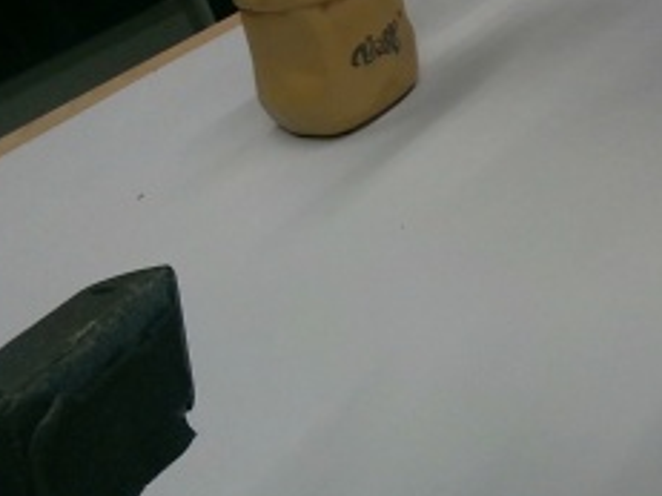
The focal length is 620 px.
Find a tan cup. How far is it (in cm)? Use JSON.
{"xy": [328, 24], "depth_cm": 27.1}
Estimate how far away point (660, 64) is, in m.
0.30
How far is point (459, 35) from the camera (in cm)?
36.9
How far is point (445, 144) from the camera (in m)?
0.28
